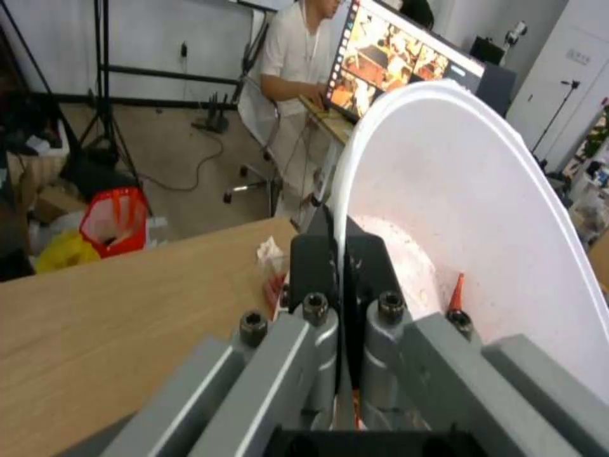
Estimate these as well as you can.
Prompt: whether the spot at (261, 76) is farther from the viewer than the spot at (528, 266)
[a] No [b] Yes
Response: b

Prompt: Could you work out the distance between the spot at (261, 76) and the spot at (314, 68)?
[a] 0.4 m [b] 0.8 m [c] 3.5 m [d] 1.7 m
Response: a

Prompt: The spot at (219, 65) is less than 5 m from camera, true?
[a] No [b] Yes
Response: b

Prompt: Depth estimate for the spot at (236, 129), please.
[a] 4.6 m [b] 3.1 m [c] 7.0 m
Response: b

Prompt: what's the gap in depth from the spot at (84, 244) to the spot at (582, 77)
[a] 2.7 m [b] 5.0 m
Response: a

Prompt: what is distance between the spot at (528, 266) and the spot at (84, 244)
[a] 1.4 m [b] 0.7 m
Response: a

